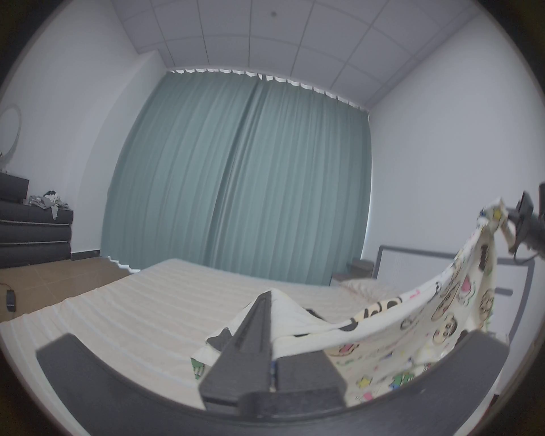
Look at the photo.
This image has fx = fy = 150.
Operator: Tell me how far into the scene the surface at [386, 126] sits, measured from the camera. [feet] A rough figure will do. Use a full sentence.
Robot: The range from the camera to the surface at [386, 126] is 5 ft.
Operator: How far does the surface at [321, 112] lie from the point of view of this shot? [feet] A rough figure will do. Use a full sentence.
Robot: Along the camera's viewing axis, the surface at [321, 112] is 5 ft out.
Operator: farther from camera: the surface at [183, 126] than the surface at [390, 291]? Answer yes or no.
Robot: Yes
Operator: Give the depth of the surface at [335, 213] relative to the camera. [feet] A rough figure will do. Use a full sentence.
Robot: Along the camera's viewing axis, the surface at [335, 213] is 5 ft out.
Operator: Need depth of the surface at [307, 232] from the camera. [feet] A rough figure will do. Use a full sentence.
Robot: The surface at [307, 232] appears at a camera distance of 5 ft.
